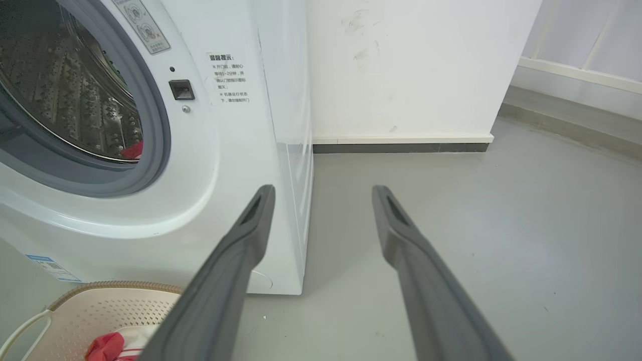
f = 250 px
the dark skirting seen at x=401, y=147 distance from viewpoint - 98.6 cm.
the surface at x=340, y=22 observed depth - 73.0 cm.
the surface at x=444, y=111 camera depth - 88.1 cm.
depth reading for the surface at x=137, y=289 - 45.0 cm.
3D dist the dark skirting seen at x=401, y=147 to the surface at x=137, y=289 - 91.5 cm.
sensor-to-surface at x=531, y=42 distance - 113.7 cm.
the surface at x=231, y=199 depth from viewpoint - 35.7 cm.
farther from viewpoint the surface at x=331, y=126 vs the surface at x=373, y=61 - The surface at x=331, y=126.
